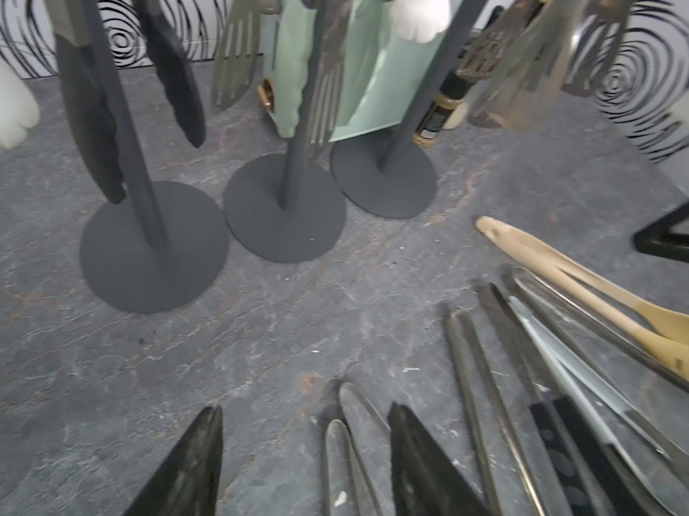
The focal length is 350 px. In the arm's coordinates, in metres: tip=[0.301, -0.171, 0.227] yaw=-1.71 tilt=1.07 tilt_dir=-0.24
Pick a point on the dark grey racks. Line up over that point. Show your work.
Dark grey racks: pixel (152, 248)
Going straight down, the gripper lands at: (253, 452)
Offset right in the image ≈ -0.111 m
Offset up in the image ≈ 0.161 m
Image right, in the arm's axes = (cos(yaw), sin(yaw)) = (cos(-1.71), sin(-1.71)) = (-0.139, -0.990)
Image up, in the arm's axes = (-sin(yaw), cos(yaw)) = (0.990, -0.139)
Move = offset right · image right + offset up · image up = -0.111 · (-0.139, -0.990) + 0.161 · (0.990, -0.139) = (0.175, 0.088) m
Target = tip + move = (0.301, -0.171) + (0.175, 0.088) = (0.476, -0.083) m
Distance to move = √(0.175² + 0.088²) = 0.196 m
Lined up already (within 0.02 m)? 0.196 ≥ 0.02, so no
